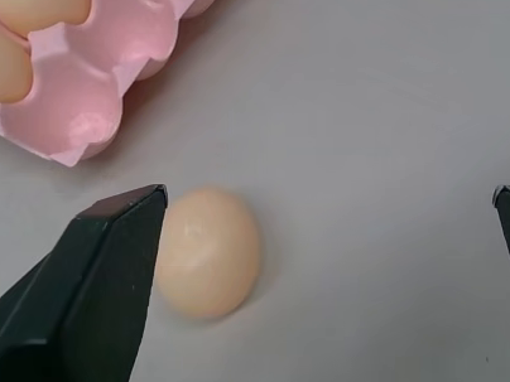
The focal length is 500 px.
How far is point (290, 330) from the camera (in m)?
0.18
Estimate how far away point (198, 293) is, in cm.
16.4
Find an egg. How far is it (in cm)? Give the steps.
Position in the image: (210, 250)
Endpoints: (198, 318), (222, 190)
Apparent size = √((222 − 198)² + (318 − 190)²) = 130 px
Physical size ≈ 4.5 cm
Distance = focal length × physical size ÷ apparent size = 500 × 4.5 ÷ 130 = 17.3 cm
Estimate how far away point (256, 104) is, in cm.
23.0
